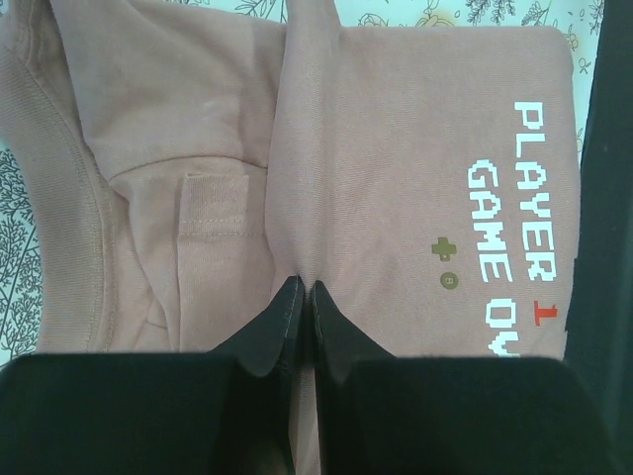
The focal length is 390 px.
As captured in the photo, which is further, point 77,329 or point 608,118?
point 608,118

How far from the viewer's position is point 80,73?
150mm

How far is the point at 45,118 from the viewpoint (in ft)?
0.506

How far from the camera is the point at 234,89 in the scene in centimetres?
17.1

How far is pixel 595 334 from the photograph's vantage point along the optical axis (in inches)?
10.03

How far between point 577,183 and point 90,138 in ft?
0.688

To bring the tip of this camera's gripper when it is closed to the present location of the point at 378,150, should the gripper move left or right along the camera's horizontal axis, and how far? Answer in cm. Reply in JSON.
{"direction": "right", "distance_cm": 3.2}

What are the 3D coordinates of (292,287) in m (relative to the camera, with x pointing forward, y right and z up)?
(0.131, -0.006, -0.016)

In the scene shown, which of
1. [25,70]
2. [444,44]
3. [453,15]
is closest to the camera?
[25,70]

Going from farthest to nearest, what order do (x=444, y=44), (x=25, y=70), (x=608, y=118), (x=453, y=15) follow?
(x=608, y=118), (x=453, y=15), (x=444, y=44), (x=25, y=70)

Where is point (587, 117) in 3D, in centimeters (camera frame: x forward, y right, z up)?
(24.6, 17.9, 7.9)

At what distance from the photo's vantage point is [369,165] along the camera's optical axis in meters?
0.169

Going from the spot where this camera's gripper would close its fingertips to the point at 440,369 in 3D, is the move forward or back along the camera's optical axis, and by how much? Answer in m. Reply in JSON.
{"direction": "back", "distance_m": 0.116}

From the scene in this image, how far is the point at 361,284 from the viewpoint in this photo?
0.163 meters

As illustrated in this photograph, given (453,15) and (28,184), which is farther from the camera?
(453,15)

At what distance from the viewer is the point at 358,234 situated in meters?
0.165

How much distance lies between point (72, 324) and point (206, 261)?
0.201ft

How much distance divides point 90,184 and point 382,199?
0.123 metres

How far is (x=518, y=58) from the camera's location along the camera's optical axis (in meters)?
0.174

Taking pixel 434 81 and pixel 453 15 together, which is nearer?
pixel 434 81

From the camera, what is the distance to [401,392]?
32 mm

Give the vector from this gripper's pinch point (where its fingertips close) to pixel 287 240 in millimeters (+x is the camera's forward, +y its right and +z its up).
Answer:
(1, -7, 18)

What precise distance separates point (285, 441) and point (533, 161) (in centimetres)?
16.4

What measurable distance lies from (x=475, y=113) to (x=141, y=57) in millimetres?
145

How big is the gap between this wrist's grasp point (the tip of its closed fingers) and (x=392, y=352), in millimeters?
48

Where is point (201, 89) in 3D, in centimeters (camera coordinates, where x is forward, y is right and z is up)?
(16.8, -4.7, 6.6)

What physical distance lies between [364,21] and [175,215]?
13.9cm
